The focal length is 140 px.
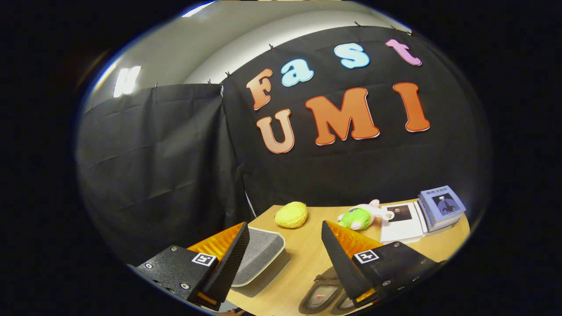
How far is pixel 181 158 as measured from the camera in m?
0.897

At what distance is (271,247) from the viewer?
33.0 cm

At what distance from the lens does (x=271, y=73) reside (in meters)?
0.918

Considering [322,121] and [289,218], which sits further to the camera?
[322,121]

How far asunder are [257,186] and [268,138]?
0.492 m

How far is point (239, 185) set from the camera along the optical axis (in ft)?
3.973

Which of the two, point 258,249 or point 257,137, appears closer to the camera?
point 258,249

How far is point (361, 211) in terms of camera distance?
454 mm

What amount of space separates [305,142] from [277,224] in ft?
1.901

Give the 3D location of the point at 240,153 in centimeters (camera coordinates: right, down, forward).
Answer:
(-39.8, -10.7, 126.0)

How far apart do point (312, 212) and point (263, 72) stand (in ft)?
4.051

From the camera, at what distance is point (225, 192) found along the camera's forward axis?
1.100 metres

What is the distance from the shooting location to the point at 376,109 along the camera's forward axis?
60.2 centimetres

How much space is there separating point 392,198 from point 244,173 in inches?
46.51

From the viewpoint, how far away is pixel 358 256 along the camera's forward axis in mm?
69

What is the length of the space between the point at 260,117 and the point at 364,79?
809 mm

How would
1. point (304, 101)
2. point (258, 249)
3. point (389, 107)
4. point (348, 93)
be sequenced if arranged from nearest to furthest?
1. point (258, 249)
2. point (389, 107)
3. point (348, 93)
4. point (304, 101)

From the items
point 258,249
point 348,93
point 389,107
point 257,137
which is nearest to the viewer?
point 258,249

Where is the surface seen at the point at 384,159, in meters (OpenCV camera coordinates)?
(0.535, -0.023, 0.642)

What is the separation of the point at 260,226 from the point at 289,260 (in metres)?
0.343

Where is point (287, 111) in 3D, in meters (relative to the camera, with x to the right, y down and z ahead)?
(0.020, -0.404, 0.909)

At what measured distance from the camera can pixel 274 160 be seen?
1.075 meters

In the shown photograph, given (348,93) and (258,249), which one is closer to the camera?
(258,249)
